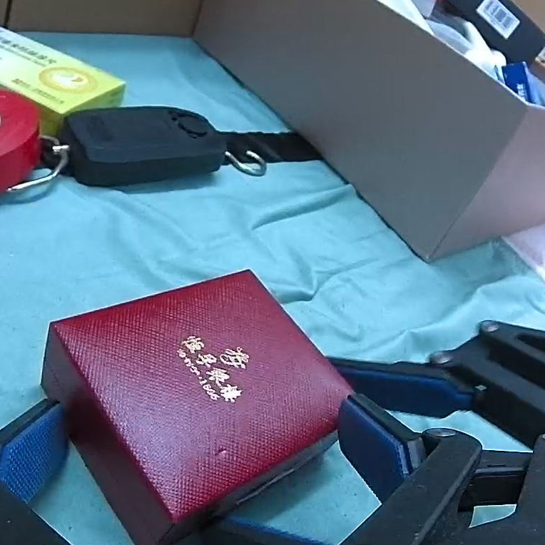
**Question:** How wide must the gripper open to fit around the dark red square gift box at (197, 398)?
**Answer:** Approximately 3.0 in

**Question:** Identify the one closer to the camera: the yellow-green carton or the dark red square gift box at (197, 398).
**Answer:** The dark red square gift box

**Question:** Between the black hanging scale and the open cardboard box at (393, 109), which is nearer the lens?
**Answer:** The black hanging scale

